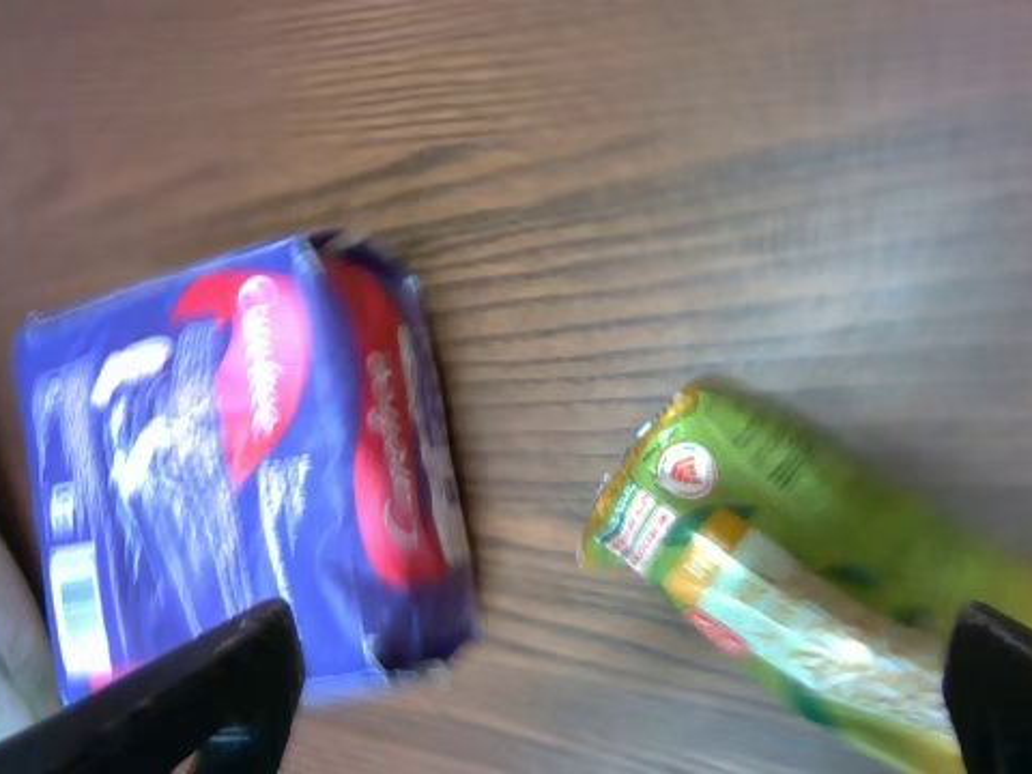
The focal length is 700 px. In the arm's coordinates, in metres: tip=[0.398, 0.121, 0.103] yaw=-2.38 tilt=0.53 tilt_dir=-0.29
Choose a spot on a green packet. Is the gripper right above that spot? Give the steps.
Green packet: at (809, 562)
Going straight down, the gripper lands at: (700, 544)
Offset right in the image: about 0.023 m
Offset up in the image: about -0.004 m
Image right, in the arm's axes = (cos(yaw), sin(yaw)) = (cos(-2.38), sin(-2.38)) = (-0.724, -0.690)
Image up, in the arm's axes = (-sin(yaw), cos(yaw)) = (0.690, -0.724)
Move = offset right * image right + offset up * image up = 0.023 * (-0.724, -0.690) + (-0.004) * (0.690, -0.724) = (-0.019, -0.013) m
New position = tip + move = (0.398, 0.121) + (-0.019, -0.013) = (0.379, 0.108) m
Length of the move = sqrt((-0.019)^2 + (-0.013)^2) = 0.023 m
Lined up (within 0.02 m)? 0.023 >= 0.02, so no
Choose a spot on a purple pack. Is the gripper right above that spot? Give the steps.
Purple pack: at (241, 469)
Going straight down, the gripper lands at: (700, 544)
Offset right in the image: about -0.120 m
Offset up in the image: about 0.013 m
Image right, in the arm's axes = (cos(yaw), sin(yaw)) = (cos(-2.38), sin(-2.38)) = (-0.724, -0.690)
Image up, in the arm's axes = (-sin(yaw), cos(yaw)) = (0.690, -0.724)
Move = offset right * image right + offset up * image up = -0.120 * (-0.724, -0.690) + 0.013 * (0.690, -0.724) = (0.096, 0.073) m
New position = tip + move = (0.398, 0.121) + (0.096, 0.073) = (0.494, 0.194) m
Length of the move = sqrt(0.096^2 + 0.073^2) = 0.121 m
Lined up (within 0.02 m)? 0.121 >= 0.02, so no
